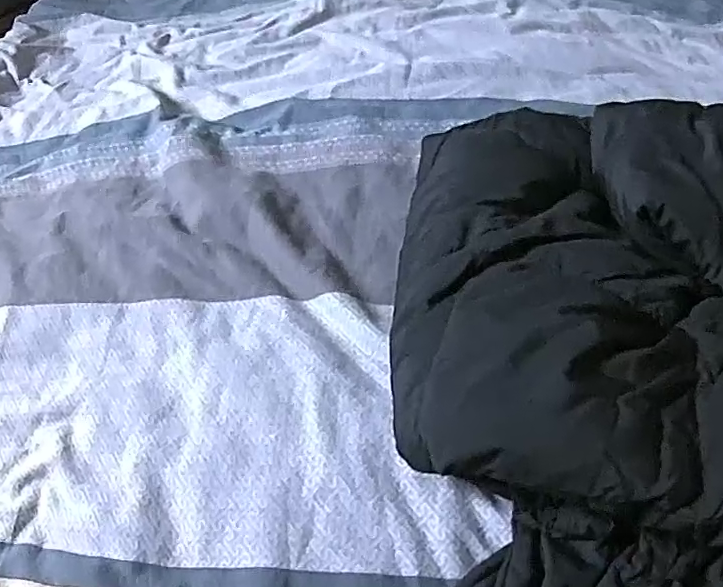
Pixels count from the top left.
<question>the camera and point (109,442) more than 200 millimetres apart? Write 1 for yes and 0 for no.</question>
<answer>1</answer>
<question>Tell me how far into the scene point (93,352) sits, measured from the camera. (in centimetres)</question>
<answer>38.3 centimetres</answer>
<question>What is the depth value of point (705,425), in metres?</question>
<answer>0.233 metres</answer>
